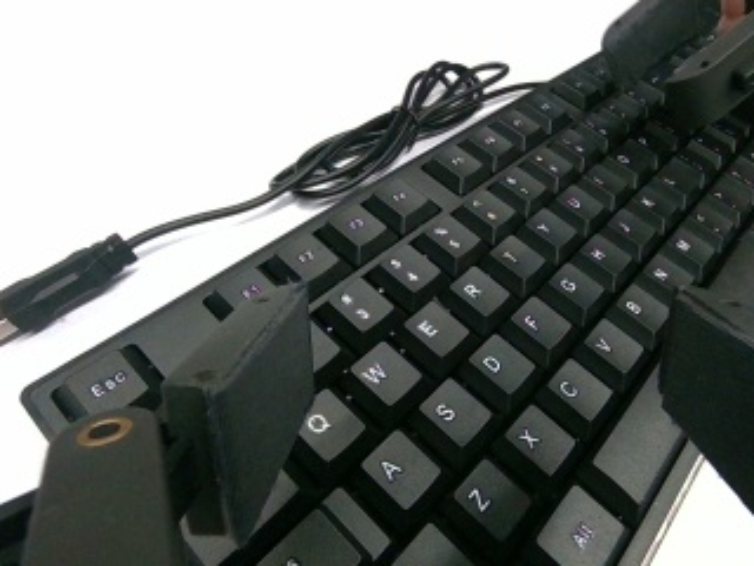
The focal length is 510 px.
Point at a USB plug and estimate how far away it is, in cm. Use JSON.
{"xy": [48, 293], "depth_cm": 14.0}
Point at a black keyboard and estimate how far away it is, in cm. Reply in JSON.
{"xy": [493, 451], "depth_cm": 12.3}
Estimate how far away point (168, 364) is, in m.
0.123
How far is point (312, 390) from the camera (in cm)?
11.2
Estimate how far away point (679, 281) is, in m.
0.164
